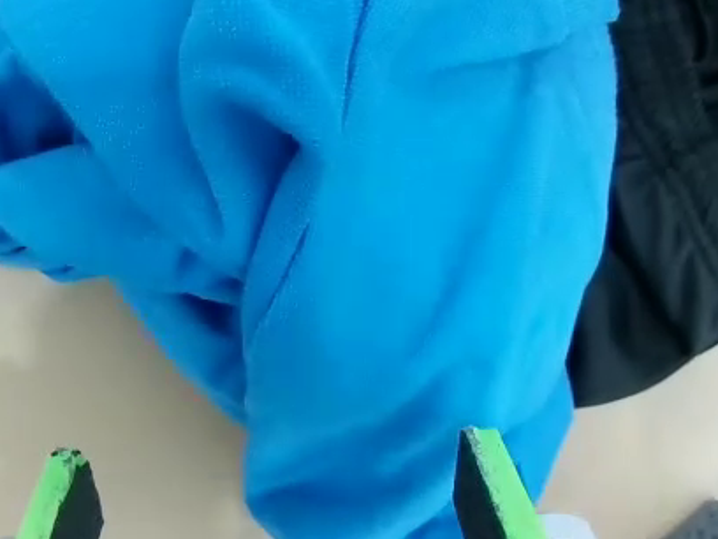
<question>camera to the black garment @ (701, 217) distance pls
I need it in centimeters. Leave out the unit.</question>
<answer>23.4</answer>
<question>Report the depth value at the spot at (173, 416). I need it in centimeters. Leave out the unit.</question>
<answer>23.2</answer>
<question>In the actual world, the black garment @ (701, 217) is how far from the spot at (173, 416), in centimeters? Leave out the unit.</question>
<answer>22.2</answer>
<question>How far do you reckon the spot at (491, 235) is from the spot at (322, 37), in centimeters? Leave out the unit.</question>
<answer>5.9</answer>
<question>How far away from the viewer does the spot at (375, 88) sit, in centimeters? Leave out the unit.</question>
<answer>12.7</answer>
